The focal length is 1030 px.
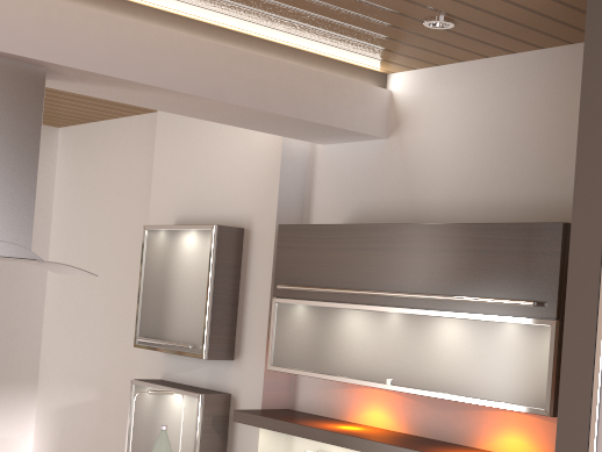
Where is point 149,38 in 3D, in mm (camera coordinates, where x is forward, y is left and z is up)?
(3513, 511, 630)

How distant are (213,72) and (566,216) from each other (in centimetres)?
133

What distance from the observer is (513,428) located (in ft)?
11.8

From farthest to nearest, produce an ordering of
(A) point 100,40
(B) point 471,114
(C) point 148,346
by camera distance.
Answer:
1. (C) point 148,346
2. (B) point 471,114
3. (A) point 100,40

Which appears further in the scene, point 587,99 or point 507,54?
point 507,54

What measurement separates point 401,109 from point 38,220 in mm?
3040

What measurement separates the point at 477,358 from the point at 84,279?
3.29 meters

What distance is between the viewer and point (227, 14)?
3.57 metres

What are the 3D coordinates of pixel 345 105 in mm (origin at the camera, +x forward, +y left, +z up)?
(4090, -177, 475)

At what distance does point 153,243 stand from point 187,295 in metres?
0.40

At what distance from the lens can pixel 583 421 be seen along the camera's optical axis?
2.69 m

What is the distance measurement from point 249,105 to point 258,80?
0.10m

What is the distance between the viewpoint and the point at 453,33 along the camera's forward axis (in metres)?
3.57

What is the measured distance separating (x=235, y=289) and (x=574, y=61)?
1.84 m

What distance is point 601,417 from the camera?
105 inches

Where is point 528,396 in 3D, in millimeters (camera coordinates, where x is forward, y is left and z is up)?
(3190, -709, -533)

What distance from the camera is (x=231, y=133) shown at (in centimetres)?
482

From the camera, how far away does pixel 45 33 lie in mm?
3270

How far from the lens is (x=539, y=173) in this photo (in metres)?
3.63

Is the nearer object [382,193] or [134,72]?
[134,72]

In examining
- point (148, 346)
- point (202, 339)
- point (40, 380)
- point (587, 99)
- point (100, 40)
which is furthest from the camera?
point (40, 380)

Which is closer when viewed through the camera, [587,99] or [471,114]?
[587,99]

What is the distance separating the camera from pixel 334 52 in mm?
3986
